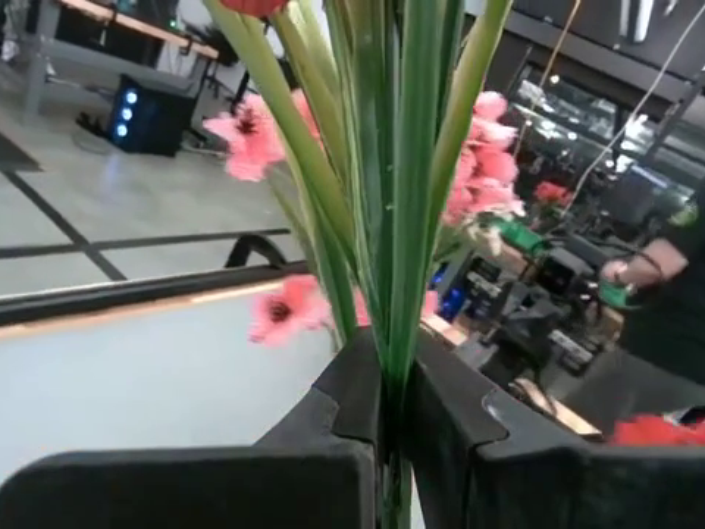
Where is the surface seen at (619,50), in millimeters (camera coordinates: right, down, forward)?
(1944, -1558, 3473)

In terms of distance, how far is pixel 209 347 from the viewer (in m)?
0.56

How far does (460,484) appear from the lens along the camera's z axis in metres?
0.06

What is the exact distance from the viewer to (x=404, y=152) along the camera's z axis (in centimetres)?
7.9

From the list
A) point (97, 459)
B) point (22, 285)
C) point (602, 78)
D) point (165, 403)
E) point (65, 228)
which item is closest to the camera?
point (97, 459)

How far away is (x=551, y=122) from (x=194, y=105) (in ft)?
9.12

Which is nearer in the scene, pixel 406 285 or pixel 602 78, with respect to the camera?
pixel 406 285

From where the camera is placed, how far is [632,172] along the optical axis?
3.42 meters

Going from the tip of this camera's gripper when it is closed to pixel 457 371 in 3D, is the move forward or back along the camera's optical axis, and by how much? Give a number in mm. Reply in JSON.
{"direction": "back", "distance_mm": 28}

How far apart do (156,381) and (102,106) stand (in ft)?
12.66

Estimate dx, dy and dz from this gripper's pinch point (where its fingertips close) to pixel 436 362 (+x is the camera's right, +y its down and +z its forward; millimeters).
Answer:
(6, -3, -23)

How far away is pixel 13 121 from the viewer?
3080 millimetres

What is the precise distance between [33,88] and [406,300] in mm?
3866

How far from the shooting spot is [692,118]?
328.7 cm

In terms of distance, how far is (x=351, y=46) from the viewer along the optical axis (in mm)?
78

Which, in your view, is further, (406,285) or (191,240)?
(191,240)

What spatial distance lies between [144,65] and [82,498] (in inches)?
162.29

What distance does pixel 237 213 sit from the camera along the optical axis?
345.9cm

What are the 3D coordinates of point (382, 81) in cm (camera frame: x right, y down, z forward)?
(0.5, -3.0, 7.8)

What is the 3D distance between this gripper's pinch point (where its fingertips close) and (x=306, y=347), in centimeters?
56.6

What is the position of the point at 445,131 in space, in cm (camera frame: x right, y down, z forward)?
(1.6, -2.3, 8.4)

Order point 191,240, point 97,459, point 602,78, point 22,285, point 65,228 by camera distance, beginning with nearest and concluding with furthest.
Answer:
point 97,459, point 22,285, point 65,228, point 191,240, point 602,78

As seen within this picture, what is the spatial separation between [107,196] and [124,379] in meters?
2.65

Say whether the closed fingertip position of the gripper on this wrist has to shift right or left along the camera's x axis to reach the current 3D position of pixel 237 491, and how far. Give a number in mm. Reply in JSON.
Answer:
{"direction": "left", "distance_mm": 18}

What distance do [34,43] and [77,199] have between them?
48.57 inches

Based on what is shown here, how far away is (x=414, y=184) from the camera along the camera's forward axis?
0.266ft

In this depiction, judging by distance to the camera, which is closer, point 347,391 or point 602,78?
point 347,391
